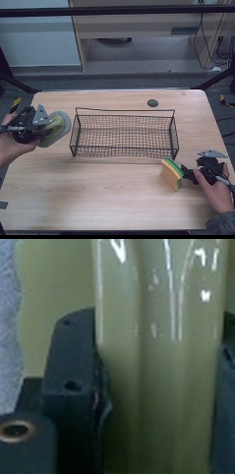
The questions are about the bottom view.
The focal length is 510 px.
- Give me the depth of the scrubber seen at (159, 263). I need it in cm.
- Around 8.5 cm.
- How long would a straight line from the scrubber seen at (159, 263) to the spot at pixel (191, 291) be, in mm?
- Around 7 mm.
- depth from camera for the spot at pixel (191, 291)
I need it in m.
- Around 0.085 m.
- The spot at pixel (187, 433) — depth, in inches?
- Around 3.6 in.
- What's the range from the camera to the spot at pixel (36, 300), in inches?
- Around 4.5 in.
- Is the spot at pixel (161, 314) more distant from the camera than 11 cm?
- Nope.
